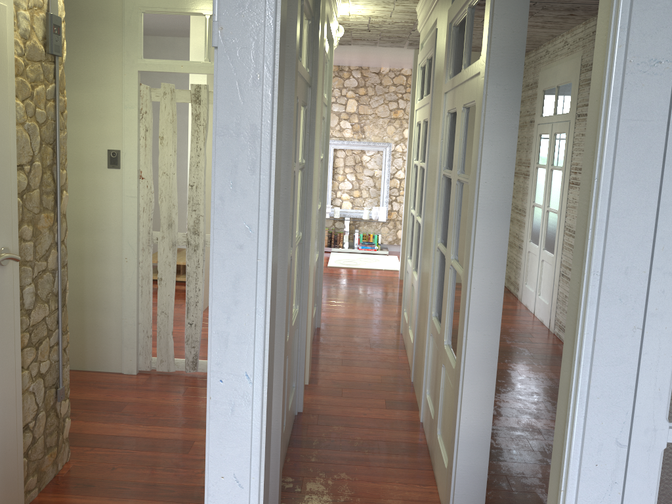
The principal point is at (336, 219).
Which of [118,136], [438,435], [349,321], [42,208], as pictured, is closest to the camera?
[42,208]

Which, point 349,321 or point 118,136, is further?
point 349,321

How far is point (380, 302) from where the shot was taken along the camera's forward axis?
21.5 ft

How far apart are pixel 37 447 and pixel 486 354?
7.07ft

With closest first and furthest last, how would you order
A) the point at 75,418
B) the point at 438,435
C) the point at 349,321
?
1. the point at 438,435
2. the point at 75,418
3. the point at 349,321

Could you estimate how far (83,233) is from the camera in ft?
13.7

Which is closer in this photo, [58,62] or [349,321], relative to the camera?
[58,62]

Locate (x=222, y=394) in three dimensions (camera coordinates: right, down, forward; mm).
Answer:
(-248, 384, 1272)

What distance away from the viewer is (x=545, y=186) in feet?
20.4

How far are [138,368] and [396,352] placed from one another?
2104 mm

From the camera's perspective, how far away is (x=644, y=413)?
4.11 feet

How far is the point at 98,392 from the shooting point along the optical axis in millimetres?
3938

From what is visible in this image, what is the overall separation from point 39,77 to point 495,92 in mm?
2011

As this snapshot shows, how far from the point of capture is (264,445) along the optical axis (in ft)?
4.33

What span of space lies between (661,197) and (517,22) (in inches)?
52.1

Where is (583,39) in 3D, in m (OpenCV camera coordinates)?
(2.29, -1.67, 5.37)

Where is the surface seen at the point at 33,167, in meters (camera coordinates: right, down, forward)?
(-1.36, -0.23, 2.61)

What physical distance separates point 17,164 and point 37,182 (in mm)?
156

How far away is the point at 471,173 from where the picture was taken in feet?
8.44

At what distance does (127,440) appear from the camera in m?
3.35

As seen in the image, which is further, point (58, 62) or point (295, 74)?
point (58, 62)

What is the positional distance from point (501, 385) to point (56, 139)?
3.47 meters

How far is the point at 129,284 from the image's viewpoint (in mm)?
4177
